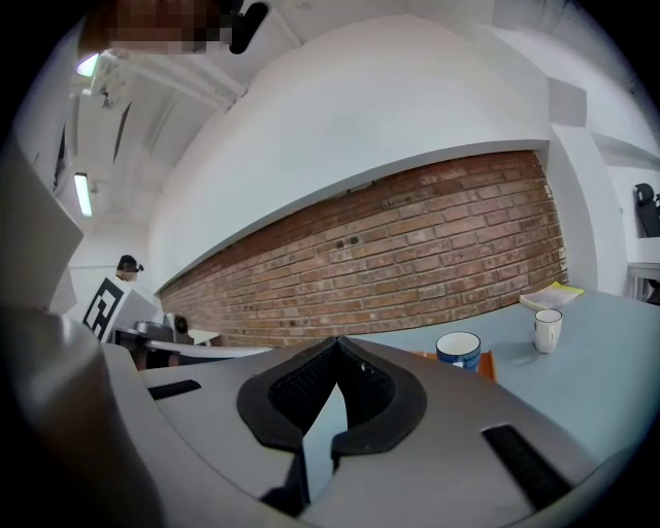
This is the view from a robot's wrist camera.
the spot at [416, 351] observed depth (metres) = 0.465
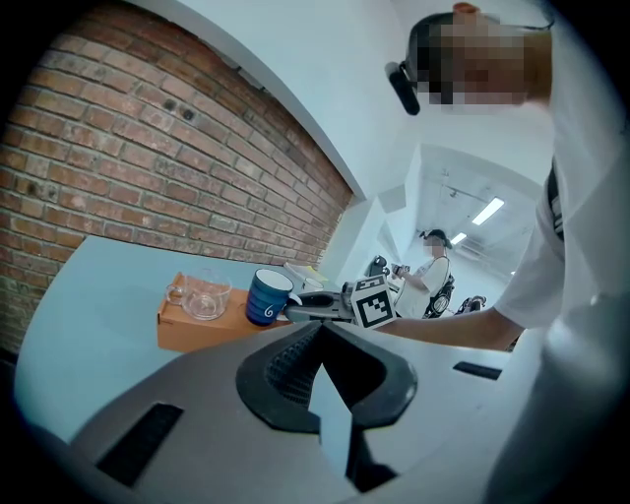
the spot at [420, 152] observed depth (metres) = 1.031
